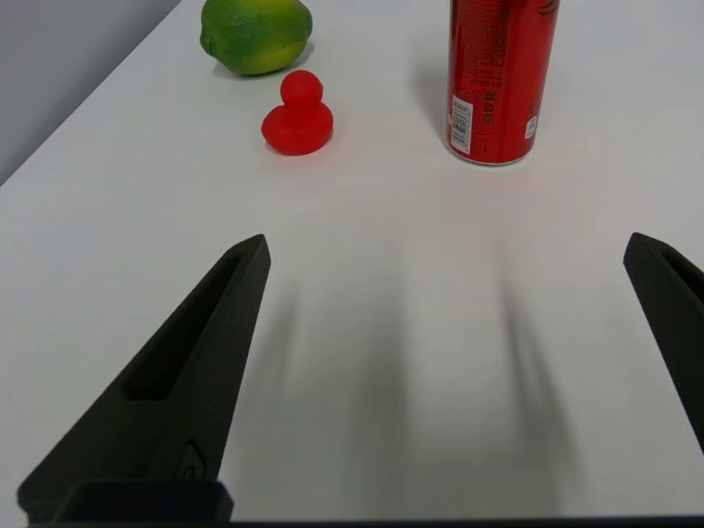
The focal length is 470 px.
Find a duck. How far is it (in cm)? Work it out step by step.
Position in the image: (296, 116)
Opposite edges: (284, 154), (320, 81)
Size in the image = √((320 - 284)² + (154 - 81)²) = 81 px
Physical size ≈ 5.1 cm
Distance from the camera = focal length · physical size / size in the image = 470 · 5.1 / 81 = 29.6 cm
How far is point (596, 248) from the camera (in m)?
0.25
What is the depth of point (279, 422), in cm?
18.6
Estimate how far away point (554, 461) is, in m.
0.17
